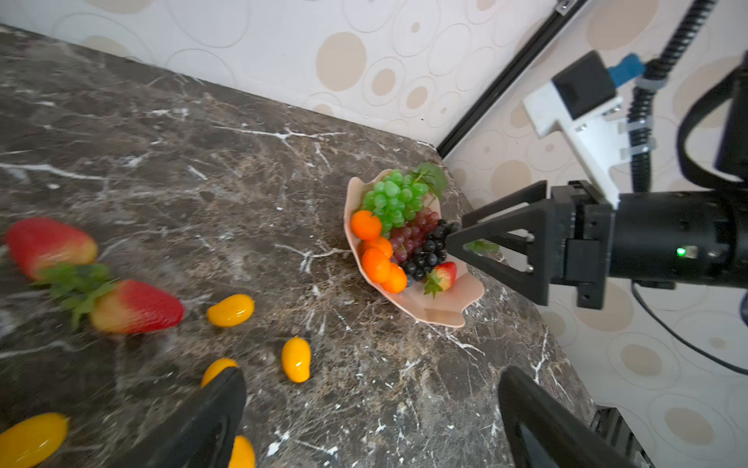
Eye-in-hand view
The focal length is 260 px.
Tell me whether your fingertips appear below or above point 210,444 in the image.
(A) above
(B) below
A
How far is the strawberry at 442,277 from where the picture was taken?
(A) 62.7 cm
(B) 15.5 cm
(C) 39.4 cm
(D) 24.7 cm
C
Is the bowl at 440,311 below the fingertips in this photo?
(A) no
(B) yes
A
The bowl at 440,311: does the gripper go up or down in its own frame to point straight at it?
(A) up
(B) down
B
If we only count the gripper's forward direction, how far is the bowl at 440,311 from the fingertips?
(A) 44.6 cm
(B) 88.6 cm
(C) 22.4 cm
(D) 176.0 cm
C
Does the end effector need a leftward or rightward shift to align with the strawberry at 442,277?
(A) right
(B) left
A
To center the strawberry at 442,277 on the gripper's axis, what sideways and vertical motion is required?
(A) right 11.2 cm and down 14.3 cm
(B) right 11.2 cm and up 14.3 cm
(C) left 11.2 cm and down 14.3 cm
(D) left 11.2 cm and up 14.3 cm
A
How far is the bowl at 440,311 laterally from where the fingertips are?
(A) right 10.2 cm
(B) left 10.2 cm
A
